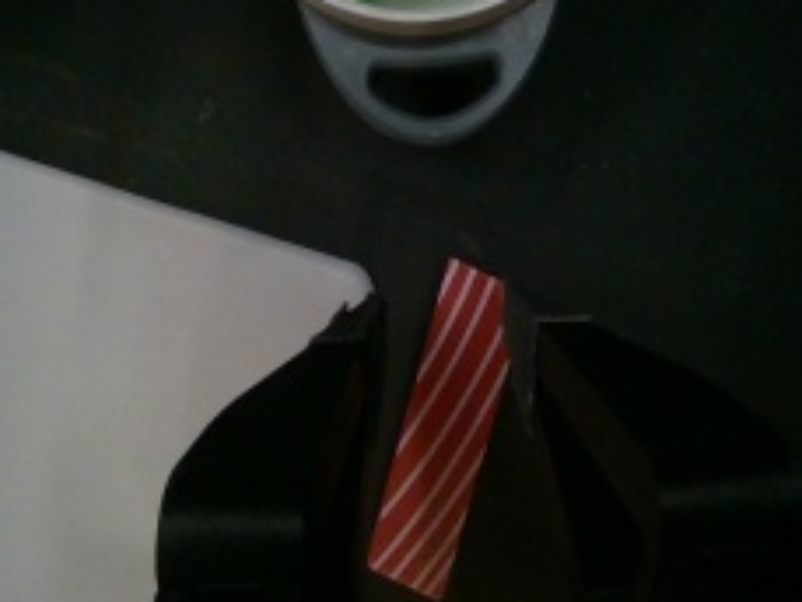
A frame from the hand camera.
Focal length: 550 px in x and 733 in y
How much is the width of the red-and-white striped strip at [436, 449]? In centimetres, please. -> 2.5 centimetres
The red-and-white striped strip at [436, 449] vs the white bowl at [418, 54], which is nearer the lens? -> The white bowl
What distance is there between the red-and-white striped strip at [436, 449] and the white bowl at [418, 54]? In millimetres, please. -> 88 millimetres
